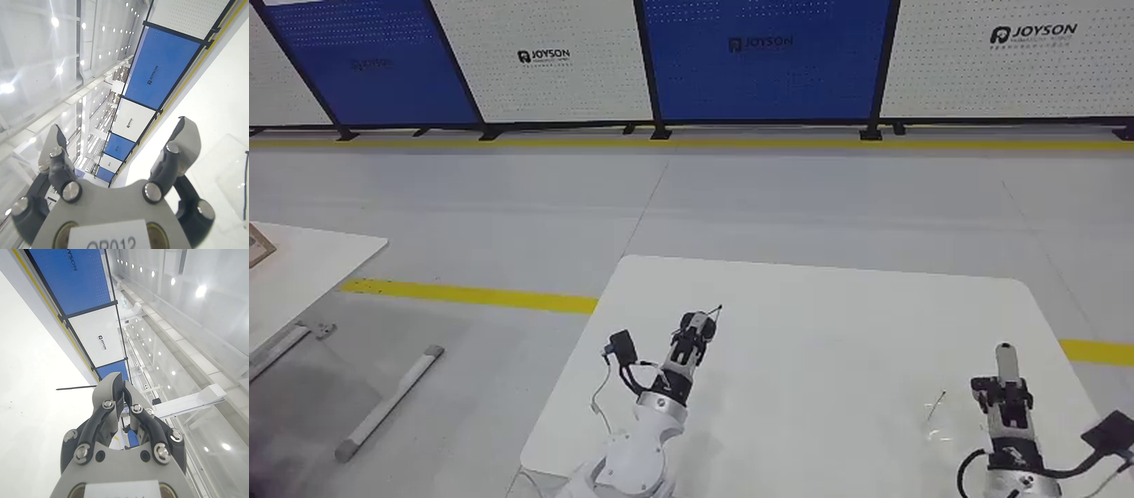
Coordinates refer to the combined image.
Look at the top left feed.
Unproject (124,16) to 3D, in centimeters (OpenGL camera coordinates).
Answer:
(-1.5, 580.8, -535.4)

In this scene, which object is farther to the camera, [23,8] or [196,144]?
[23,8]

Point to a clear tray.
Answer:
(222, 165)

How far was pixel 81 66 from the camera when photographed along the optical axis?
5.229 m

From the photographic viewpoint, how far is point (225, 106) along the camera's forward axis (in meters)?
0.254

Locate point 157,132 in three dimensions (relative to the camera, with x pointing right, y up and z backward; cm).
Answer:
(17.7, -4.3, -59.1)

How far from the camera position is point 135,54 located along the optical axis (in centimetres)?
203.9

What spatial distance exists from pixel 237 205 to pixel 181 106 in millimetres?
350

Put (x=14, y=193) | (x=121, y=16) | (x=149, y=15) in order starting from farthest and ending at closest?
(x=121, y=16), (x=14, y=193), (x=149, y=15)

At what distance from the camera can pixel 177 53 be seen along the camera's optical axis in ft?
6.206

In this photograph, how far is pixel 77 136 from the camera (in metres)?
6.504

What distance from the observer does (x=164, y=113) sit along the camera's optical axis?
2407 mm

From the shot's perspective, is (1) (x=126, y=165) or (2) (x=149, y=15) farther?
(1) (x=126, y=165)

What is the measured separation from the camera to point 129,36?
655.1cm

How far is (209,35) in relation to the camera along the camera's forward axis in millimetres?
1599

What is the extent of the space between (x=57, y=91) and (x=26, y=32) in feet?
8.220

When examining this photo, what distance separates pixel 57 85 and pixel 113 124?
3749mm

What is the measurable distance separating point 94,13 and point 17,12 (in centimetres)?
283.2
